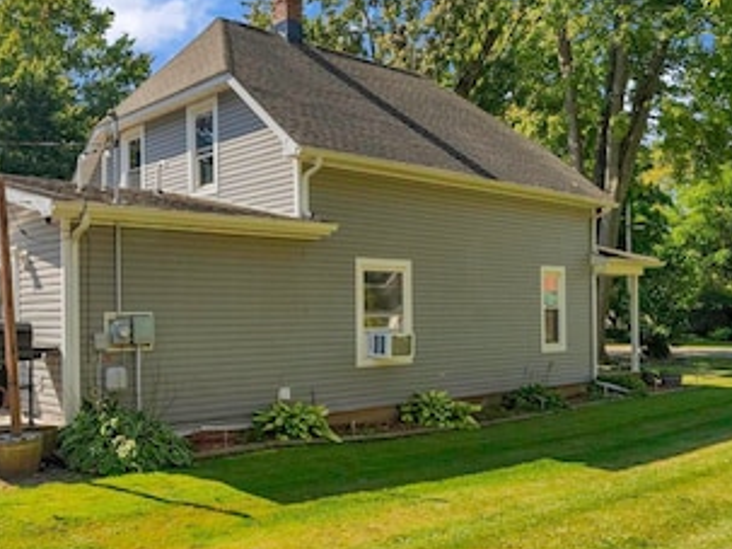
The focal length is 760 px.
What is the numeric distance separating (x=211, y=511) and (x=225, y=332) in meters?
3.45

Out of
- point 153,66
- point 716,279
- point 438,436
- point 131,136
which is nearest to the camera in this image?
point 438,436

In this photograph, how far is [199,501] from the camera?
675cm

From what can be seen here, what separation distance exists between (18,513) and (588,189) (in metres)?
13.2

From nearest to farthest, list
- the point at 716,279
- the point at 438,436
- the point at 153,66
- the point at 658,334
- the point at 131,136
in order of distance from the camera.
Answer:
the point at 438,436 < the point at 131,136 < the point at 658,334 < the point at 153,66 < the point at 716,279

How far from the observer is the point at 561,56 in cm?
2079

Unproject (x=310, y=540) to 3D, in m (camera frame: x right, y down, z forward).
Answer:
(-0.43, 2.05, 5.74)

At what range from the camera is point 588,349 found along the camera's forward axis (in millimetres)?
16561

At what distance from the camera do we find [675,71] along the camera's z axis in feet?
68.1

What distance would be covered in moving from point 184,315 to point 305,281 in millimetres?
2050

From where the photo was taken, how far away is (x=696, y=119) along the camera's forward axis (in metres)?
22.0

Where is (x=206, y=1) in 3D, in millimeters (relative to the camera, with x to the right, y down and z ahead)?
(-5062, -8550, 23717)

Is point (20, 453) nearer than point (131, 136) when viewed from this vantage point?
Yes

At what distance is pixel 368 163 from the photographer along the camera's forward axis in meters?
11.2

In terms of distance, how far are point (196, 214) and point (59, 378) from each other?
8.47 ft

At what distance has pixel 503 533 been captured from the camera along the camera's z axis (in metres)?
6.24

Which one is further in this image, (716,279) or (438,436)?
(716,279)

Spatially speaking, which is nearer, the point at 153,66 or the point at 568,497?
the point at 568,497

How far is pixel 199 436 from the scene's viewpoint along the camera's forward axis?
8.96 metres

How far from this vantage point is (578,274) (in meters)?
16.3

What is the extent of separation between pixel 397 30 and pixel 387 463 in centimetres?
1954

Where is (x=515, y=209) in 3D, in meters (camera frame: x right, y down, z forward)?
(2.57, -1.14, 14.55)

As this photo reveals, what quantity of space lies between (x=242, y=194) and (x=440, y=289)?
11.9ft
